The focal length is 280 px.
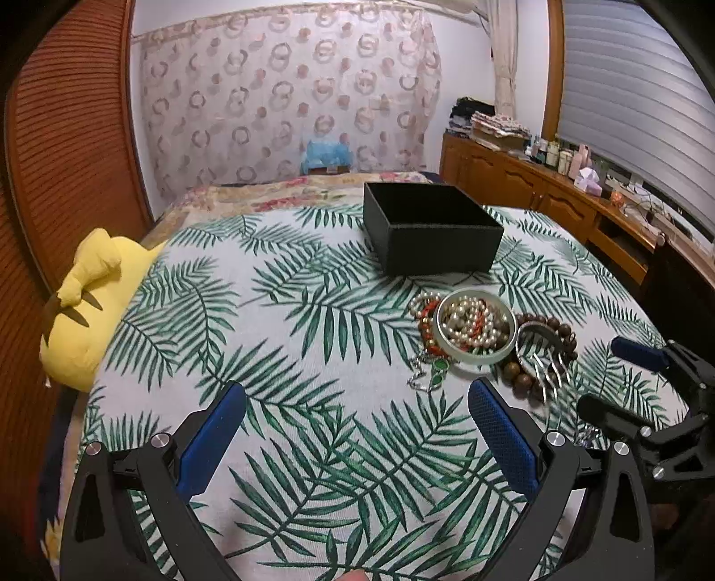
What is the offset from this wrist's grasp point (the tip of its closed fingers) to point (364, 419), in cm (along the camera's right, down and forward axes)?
(0.5, 3.9, 3.6)

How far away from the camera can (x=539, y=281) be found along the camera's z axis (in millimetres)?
281

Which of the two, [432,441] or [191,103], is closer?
[432,441]

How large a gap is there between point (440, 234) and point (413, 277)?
53mm

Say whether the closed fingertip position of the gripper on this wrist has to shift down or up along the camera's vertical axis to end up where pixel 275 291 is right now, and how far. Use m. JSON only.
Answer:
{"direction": "up", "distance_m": 0.047}

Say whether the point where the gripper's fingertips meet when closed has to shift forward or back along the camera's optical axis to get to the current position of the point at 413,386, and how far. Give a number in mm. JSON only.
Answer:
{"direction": "forward", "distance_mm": 54}

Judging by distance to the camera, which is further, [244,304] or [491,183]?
[491,183]

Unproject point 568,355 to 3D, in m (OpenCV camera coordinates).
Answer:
(0.180, 0.044, 0.179)

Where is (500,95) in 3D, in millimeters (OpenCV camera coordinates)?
(1099, -1598, 1425)

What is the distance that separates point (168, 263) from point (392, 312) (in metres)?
0.283

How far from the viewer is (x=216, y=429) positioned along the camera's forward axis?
8.0 centimetres

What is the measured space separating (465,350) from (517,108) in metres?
2.309

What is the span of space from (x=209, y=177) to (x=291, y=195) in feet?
3.653

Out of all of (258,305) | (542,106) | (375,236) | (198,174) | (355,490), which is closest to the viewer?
(355,490)

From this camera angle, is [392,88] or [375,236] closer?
[375,236]

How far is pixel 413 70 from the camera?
149.7 cm

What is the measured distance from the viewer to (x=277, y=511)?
119 millimetres

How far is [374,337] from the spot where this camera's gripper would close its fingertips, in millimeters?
88

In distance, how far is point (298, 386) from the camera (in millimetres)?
182

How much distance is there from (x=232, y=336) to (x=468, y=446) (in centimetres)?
19.7

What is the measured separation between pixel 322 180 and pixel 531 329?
4.464 ft

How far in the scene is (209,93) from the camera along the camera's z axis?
1319 mm

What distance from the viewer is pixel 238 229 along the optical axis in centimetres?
34.9

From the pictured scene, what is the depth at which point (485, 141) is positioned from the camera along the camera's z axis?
1490 mm

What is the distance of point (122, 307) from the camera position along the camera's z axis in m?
0.426

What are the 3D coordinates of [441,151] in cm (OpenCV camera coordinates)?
(72.8, -131.7, 203.0)

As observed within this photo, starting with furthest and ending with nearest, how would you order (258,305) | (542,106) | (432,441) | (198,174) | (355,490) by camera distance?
(198,174) → (542,106) → (258,305) → (432,441) → (355,490)
